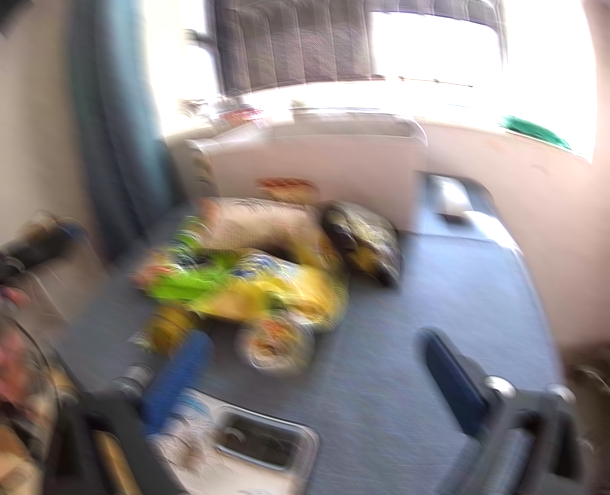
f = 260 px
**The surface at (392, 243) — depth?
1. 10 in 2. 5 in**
1. 10 in

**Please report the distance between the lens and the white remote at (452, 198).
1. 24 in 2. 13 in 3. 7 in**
2. 13 in

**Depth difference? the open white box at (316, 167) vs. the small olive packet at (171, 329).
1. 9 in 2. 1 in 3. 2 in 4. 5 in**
4. 5 in

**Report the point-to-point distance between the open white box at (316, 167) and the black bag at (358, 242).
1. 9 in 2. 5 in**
2. 5 in

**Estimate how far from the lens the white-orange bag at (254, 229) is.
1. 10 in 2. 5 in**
1. 10 in

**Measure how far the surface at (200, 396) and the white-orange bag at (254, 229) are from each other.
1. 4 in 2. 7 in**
2. 7 in

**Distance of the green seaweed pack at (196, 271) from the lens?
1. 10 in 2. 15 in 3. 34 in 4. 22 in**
1. 10 in

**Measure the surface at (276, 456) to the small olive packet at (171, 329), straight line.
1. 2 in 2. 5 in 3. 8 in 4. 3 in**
2. 5 in

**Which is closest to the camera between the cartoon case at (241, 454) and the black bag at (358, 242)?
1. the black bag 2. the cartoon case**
2. the cartoon case

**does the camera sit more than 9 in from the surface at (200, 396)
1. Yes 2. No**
2. No

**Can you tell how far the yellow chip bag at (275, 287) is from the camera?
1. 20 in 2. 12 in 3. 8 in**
3. 8 in

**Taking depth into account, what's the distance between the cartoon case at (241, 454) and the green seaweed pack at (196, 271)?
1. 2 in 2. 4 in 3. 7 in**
3. 7 in

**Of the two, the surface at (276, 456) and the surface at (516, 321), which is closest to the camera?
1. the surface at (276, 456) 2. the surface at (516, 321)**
1. the surface at (276, 456)

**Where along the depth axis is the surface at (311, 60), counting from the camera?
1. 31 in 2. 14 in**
1. 31 in

